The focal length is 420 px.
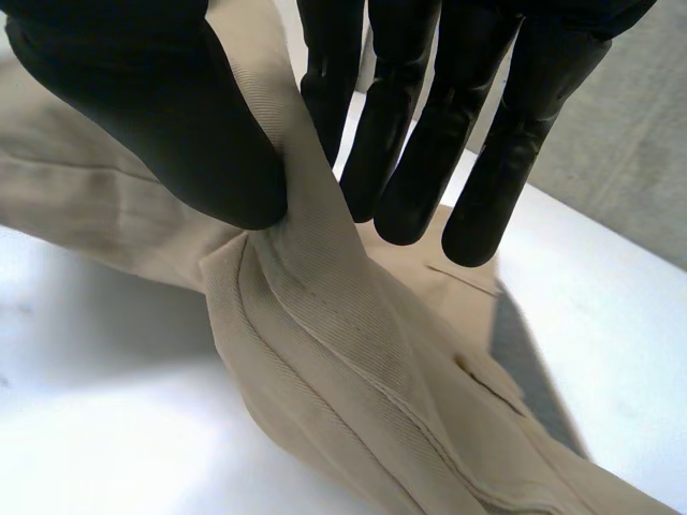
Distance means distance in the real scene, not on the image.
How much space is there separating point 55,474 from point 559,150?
0.692 meters

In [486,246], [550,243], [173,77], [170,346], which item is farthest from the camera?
[550,243]

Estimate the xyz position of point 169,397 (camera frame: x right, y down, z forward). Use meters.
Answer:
(-0.086, 0.073, 0.213)

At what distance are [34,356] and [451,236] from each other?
0.220 m

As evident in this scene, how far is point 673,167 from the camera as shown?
530 mm

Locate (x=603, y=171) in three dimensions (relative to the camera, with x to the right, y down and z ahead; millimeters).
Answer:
(374, -118, 594)

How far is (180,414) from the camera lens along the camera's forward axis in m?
0.207

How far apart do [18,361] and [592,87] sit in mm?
700

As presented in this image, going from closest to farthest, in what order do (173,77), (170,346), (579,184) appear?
(173,77), (170,346), (579,184)

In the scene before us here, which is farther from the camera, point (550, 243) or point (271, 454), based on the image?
point (550, 243)

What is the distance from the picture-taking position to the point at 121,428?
197 millimetres

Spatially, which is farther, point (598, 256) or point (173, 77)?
point (598, 256)

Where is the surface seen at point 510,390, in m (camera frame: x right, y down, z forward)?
(0.108, 0.086, 0.266)

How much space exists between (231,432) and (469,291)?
0.225 m

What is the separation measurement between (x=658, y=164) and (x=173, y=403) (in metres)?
0.626

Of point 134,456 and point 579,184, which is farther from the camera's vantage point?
point 579,184

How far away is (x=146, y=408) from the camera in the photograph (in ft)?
0.678

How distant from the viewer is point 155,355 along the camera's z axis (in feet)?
0.759

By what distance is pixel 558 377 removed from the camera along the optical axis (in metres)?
0.302

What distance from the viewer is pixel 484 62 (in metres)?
0.113

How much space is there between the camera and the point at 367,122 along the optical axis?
0.136 m

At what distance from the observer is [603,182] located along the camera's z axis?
597mm

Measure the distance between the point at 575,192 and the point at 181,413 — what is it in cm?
62.5
